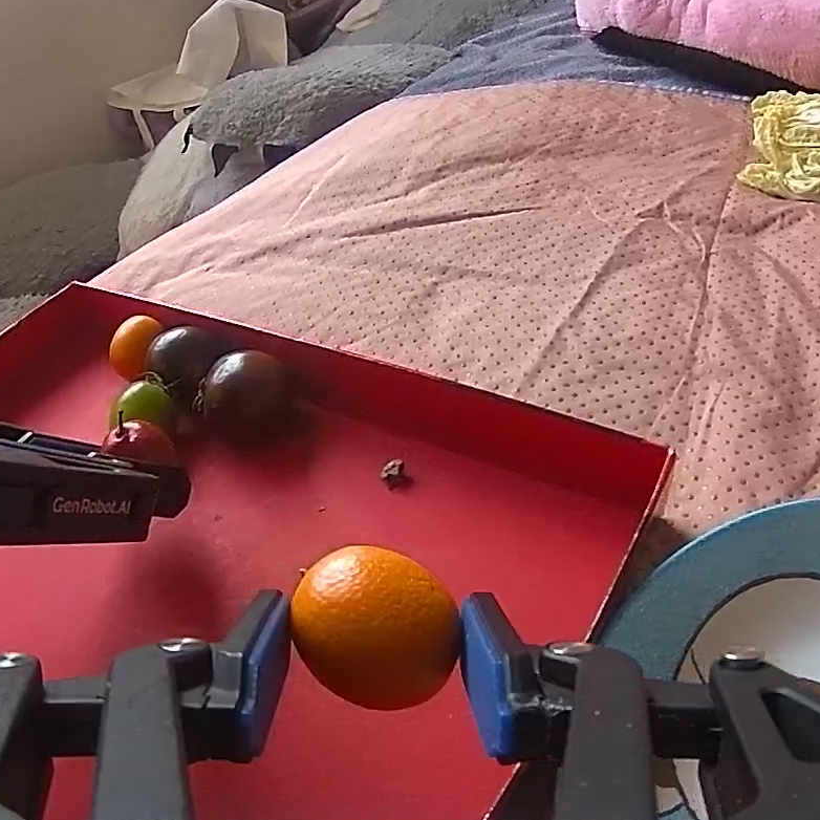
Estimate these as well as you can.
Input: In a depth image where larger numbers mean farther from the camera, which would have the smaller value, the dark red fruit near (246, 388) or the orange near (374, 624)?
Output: the orange
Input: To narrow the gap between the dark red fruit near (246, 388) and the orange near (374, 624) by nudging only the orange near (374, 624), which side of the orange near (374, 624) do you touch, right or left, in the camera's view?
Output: right
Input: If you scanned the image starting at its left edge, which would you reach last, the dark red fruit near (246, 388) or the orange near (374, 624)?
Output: the orange
